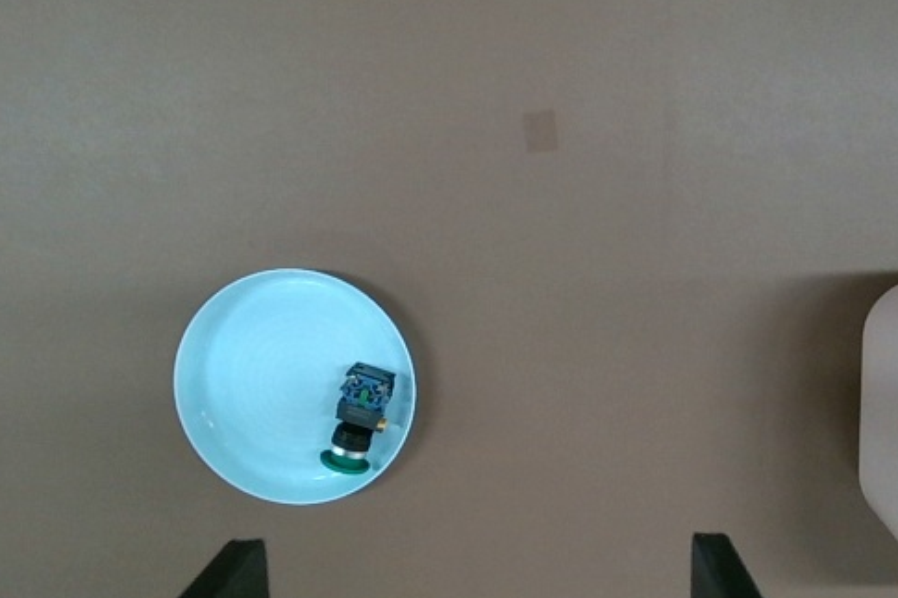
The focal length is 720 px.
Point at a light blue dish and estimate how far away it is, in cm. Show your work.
Pixel: (267, 352)
Endpoints: (174, 386), (415, 386)
Apparent span = 415 - 174 = 241 px
Actual span ≈ 18.5 cm
Distance = focal length × actual span / apparent span = 720 × 18.5 / 241 = 55.3 cm
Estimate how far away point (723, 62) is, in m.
0.53
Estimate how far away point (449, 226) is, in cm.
54.8
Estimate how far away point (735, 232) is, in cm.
54.6
